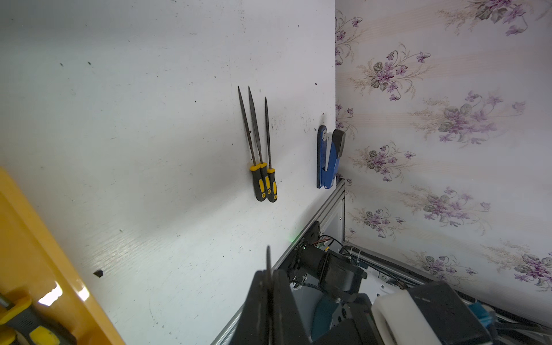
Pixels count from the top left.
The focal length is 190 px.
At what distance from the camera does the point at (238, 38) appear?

~26.6cm.

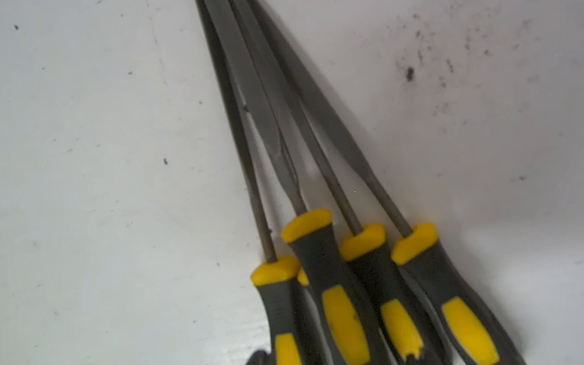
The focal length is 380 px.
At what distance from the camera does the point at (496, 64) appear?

~10.9cm.

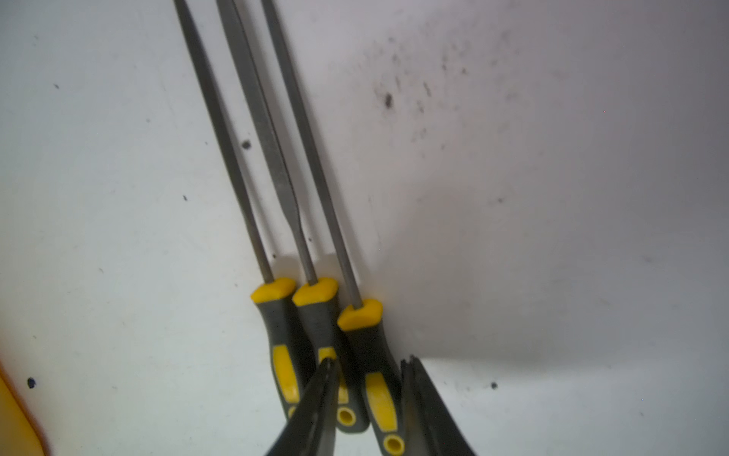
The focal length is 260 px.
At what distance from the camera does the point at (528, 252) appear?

~8.4cm.

